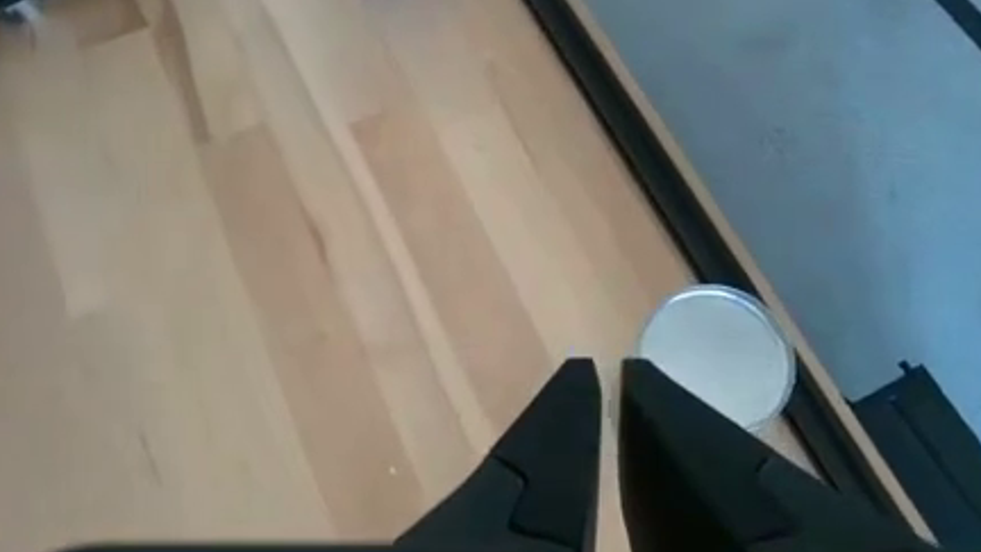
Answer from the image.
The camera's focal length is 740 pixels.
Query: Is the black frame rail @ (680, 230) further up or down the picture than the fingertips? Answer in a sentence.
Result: In the picture, the black frame rail @ (680, 230) appears further up.
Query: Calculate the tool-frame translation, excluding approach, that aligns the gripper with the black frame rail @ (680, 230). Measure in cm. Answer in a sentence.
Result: In the end effector's frame, pointing the fingers straight at the black frame rail @ (680, 230) calls for a shift of 7.5 cm right and 7.2 cm down.
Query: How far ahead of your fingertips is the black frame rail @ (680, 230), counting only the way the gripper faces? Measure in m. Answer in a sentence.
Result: For the fingertips to be even with the black frame rail @ (680, 230), the arm must advance 0.326 m.
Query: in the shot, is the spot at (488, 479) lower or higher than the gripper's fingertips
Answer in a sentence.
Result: In the shot, the spot at (488, 479) appears lower than the gripper's fingertips.
